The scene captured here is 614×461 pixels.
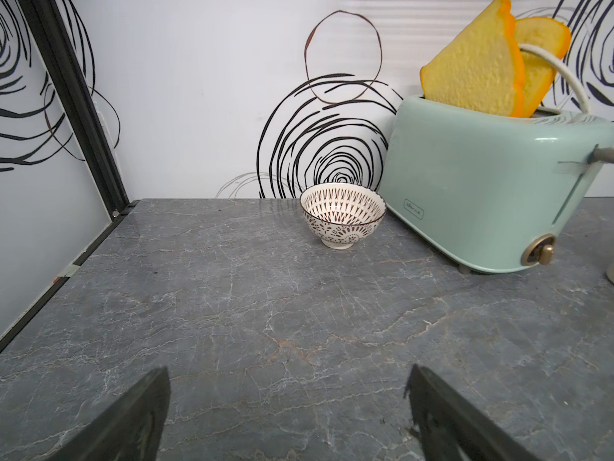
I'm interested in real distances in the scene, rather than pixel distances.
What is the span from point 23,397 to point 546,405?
427 millimetres

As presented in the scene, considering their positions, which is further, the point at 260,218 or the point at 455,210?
the point at 260,218

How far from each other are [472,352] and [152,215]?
18.44 inches

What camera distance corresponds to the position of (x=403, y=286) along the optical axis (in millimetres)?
317

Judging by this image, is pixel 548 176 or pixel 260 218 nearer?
pixel 548 176

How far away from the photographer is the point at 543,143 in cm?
25.3

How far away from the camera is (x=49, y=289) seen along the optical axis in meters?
0.319

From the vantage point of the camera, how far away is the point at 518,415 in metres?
0.212

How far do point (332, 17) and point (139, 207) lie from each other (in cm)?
42.4

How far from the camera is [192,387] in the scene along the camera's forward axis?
0.688 ft

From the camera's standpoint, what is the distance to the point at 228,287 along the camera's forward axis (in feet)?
0.990

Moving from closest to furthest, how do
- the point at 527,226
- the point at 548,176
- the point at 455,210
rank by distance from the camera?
the point at 548,176, the point at 527,226, the point at 455,210

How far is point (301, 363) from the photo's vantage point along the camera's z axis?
0.767 ft

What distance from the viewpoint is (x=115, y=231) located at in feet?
1.231

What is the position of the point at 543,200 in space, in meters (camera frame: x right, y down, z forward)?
(0.232, -0.028, 0.274)

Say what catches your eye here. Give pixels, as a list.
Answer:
- bowl (342, 219)

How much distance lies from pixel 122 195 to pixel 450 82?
1.861 ft

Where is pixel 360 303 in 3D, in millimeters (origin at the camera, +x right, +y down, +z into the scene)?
(58, 77, 292)
